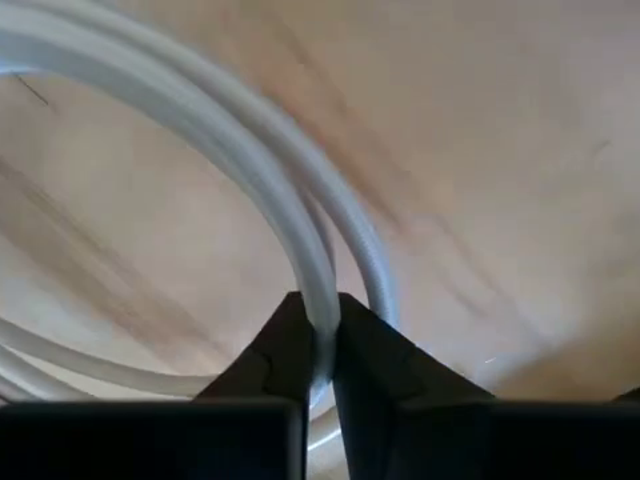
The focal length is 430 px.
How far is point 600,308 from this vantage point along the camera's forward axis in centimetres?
16.1

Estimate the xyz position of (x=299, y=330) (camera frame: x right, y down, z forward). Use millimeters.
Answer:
(-4, 17, 82)

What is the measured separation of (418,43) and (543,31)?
0.108ft

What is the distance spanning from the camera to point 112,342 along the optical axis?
0.16 meters

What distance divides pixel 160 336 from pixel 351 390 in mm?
105

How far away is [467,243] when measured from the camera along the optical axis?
14.8cm

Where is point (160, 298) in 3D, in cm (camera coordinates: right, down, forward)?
(-5.9, 2.1, 15.5)

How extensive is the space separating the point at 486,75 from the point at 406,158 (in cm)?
3.1

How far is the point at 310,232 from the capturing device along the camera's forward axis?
86 millimetres

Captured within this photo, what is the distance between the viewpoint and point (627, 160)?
13.8 centimetres

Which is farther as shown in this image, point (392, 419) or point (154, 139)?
point (154, 139)

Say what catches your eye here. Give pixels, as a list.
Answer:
- white cable (256, 159)

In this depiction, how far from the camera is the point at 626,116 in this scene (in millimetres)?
132

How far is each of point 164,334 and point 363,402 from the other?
4.35 inches

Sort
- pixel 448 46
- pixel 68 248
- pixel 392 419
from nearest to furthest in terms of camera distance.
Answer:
pixel 392 419 < pixel 448 46 < pixel 68 248

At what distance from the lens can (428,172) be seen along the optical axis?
13.7 cm

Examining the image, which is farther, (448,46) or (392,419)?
(448,46)

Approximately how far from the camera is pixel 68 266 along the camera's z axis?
14.8 centimetres
